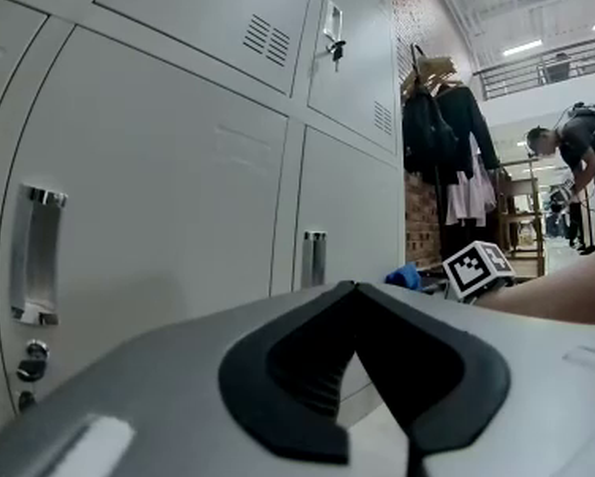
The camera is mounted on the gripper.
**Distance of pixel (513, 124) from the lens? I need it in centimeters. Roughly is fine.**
258 cm

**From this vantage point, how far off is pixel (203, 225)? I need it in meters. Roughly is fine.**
0.24 m

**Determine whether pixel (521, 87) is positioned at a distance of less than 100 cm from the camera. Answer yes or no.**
no

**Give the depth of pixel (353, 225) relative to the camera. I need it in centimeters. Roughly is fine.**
38 cm

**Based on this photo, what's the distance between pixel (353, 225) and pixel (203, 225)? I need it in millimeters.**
228 mm

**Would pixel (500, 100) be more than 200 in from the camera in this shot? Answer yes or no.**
no

